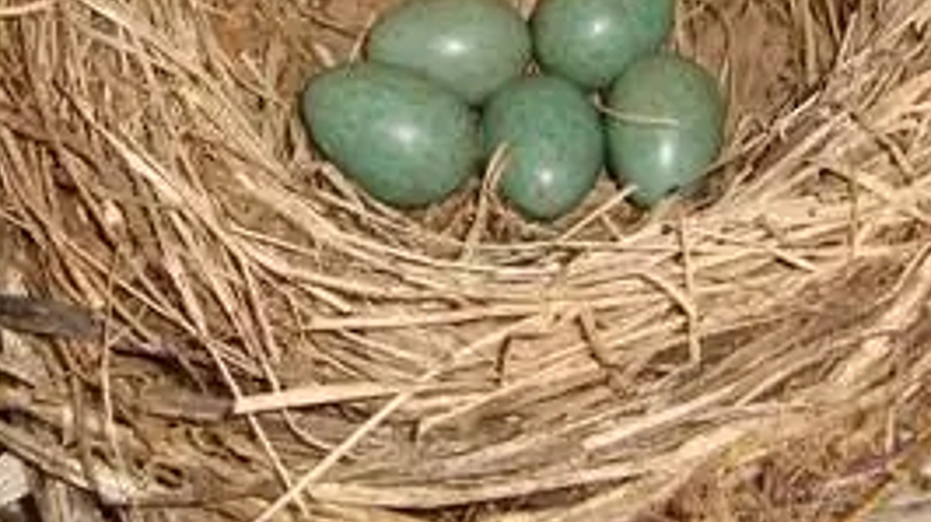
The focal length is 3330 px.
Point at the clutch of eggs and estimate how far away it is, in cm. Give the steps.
Location: (523, 103)
Opposite edges: (302, 113), (715, 82)
Size in pixels = sqrt((715 - 302)^2 + (113 - 82)^2) = 414 px
Real size ≈ 6.8 cm
Depth = focal length * real size / size in pixels = 3330 * 6.8 / 414 = 54.7 cm
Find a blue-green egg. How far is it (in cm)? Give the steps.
Location: (393, 131)
Opposite edges: (306, 89), (474, 169)
Size in pixels = sqrt((474 - 306)^2 + (169 - 89)^2) = 186 px
Real size ≈ 3.0 cm
Depth = focal length * real size / size in pixels = 3330 * 3.0 / 186 = 53.7 cm
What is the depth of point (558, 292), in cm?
47.7
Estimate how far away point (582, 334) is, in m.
0.480
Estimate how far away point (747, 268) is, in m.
0.485
